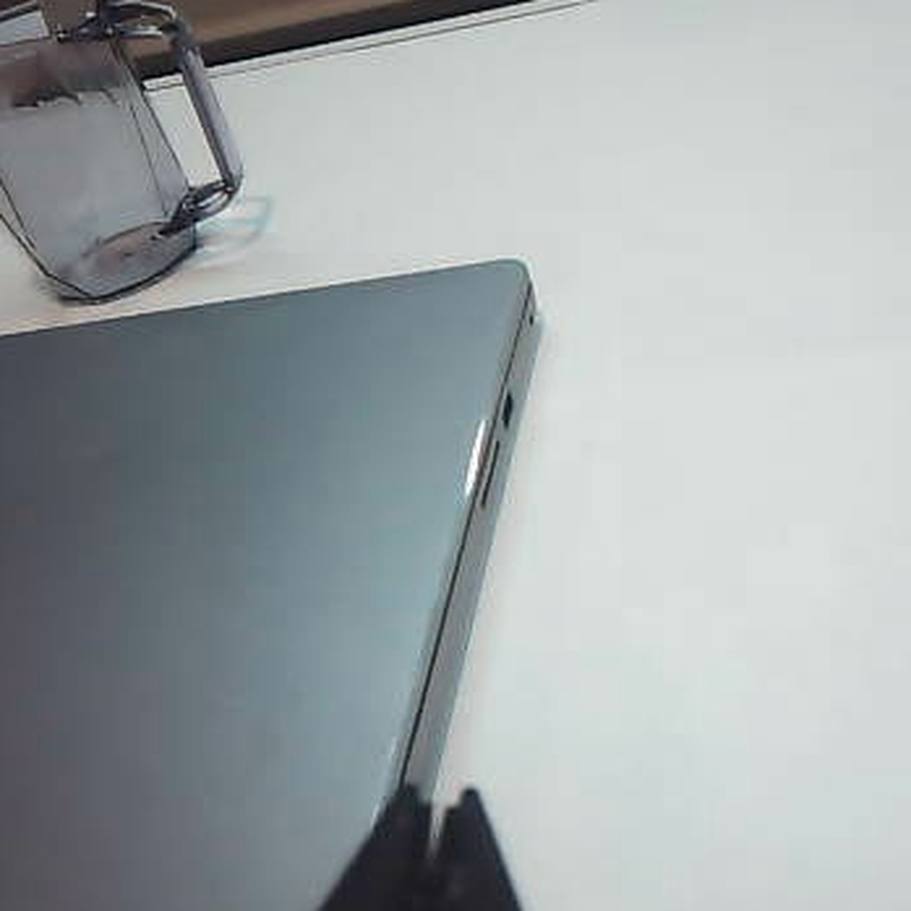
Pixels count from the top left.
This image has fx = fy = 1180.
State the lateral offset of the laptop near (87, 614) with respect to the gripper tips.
left: 10.9 cm

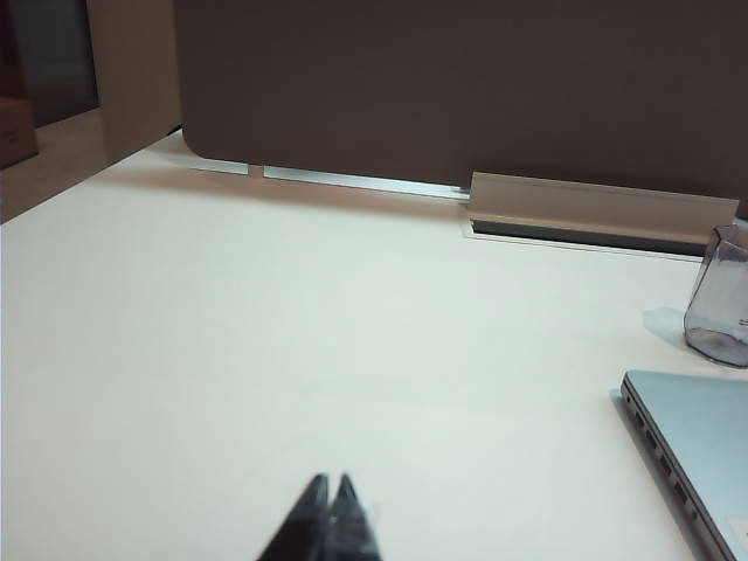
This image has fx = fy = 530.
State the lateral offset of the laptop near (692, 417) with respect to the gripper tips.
right: 20.9 cm

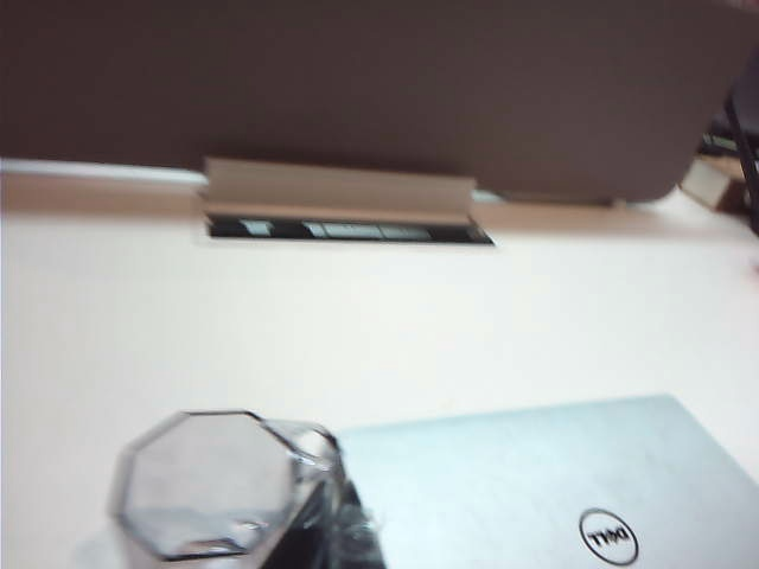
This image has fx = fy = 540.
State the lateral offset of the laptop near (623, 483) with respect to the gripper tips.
right: 17.9 cm

